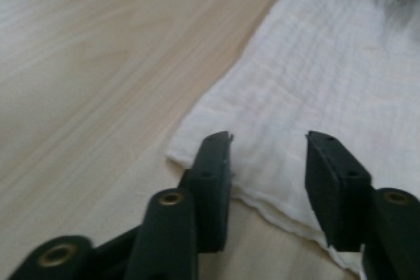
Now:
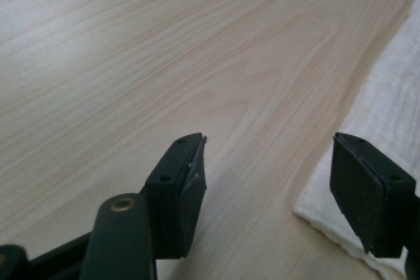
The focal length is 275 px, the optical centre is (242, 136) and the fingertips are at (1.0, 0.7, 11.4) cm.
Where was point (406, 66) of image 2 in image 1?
[304, 4]
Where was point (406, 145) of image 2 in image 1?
[297, 81]
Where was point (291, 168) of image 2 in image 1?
[170, 113]
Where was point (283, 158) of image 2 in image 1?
[162, 104]
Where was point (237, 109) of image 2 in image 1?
[116, 59]
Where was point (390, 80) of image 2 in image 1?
[285, 18]
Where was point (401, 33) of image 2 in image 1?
out of view
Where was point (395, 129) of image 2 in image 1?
[284, 65]
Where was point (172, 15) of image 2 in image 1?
out of view
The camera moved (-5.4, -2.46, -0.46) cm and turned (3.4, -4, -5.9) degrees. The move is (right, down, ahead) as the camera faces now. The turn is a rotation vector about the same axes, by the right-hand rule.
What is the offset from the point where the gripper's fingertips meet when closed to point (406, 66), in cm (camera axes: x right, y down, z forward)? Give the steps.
In image 1: (304, 4)
Lens distortion: small
With the camera's turn undone = (304, 4) rotated by (-3.4, 4, 5.9) degrees = (335, 29)
Shift in x = 335 - 406 = -71 px
Pixels from centre = 335 - 242 = 93 px
Depth = (focal length * move right - pixels from centre * move ahead) / shift = (275 * (-5.4) - 93 * (-0.46)) / (-71) = (-1485 - (-42.78)) / (-71) = -1442.22 / (-71) = 20.3 cm
Right of the camera ~ 12.3 cm
Down from the camera ~ -5.2 cm
From the fingertips = (right, down, depth) - fingertips = (12.3, -5.2, 20.3) - (1.0, 0.7, 11.4) = (11.3, -5.9, 8.9) cm
Between the fingers? no
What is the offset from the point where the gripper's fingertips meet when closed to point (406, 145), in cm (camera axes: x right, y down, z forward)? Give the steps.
In image 1: (297, 81)
Lens distortion: small
With the camera's turn undone = (297, 81) rotated by (-3.4, 4, 5.9) degrees = (321, 104)
Shift in x = 321 - 406 = -85 px
Pixels from centre = 321 - 242 = 79 px
Depth = (focal length * move right - pixels from centre * move ahead) / shift = (275 * (-5.4) - 79 * (-0.46)) / (-85) = (-1485 - (-36.34)) / (-85) = -1448.66 / (-85) = 17.0 cm
Right of the camera = (x - centre x) * depth / focal length = (406 - 242) * 17.0 / 275 = 10.1 cm
Down from the camera = (y - centre y) * depth / focal length = (145 - 136) * 17.0 / 275 = 0.6 cm
From the fingertips = (right, down, depth) - fingertips = (10.1, 0.6, 17.0) - (1.0, 0.7, 11.4) = (9.1, -0.1, 5.6) cm
Between the fingers? no
